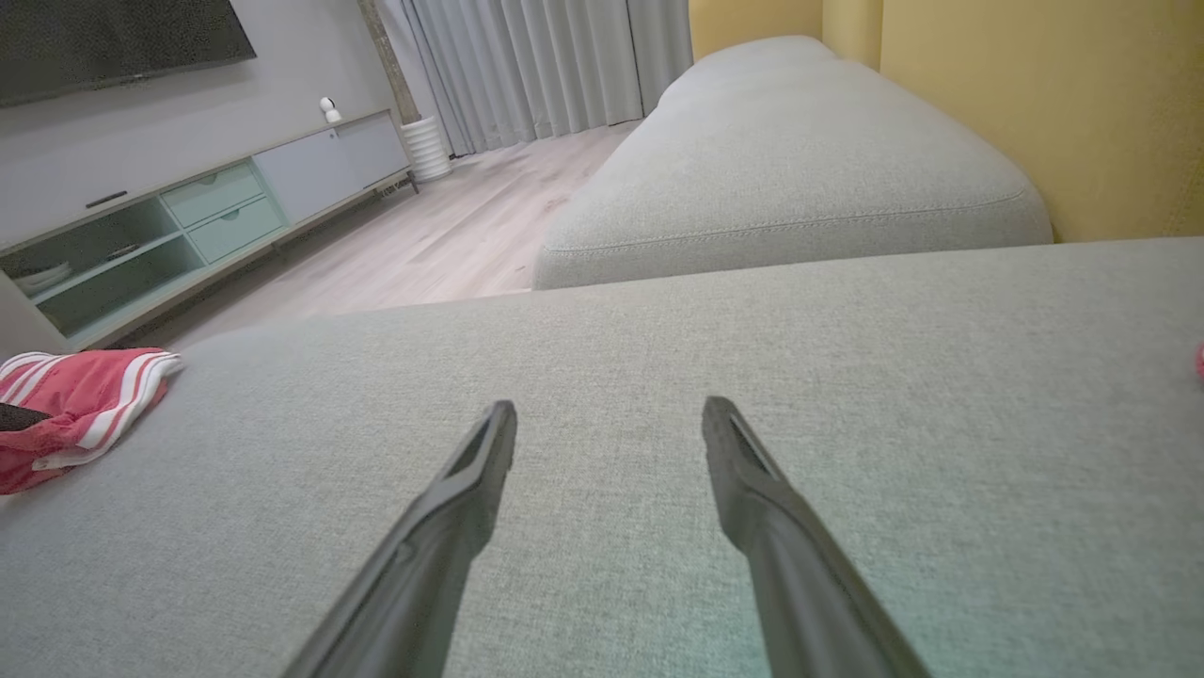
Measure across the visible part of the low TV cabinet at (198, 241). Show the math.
Real span ≈ 37.8 cm
Endpoints: (171, 183), (217, 280)
Span in pixels = √((217 − 171)² + (280 − 183)²) = 107 px
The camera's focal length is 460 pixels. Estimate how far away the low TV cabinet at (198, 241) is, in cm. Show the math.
Depth = focal length × real span / span in pixels = 460 × 37.8 / 107 = 162.5 cm
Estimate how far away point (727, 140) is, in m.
0.649
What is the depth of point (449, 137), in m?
3.769
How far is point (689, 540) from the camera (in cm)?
15.3
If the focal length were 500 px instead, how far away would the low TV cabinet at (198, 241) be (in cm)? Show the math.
Depth = focal length × real span / span in pixels = 500 × 37.8 / 107 = 176.6 cm
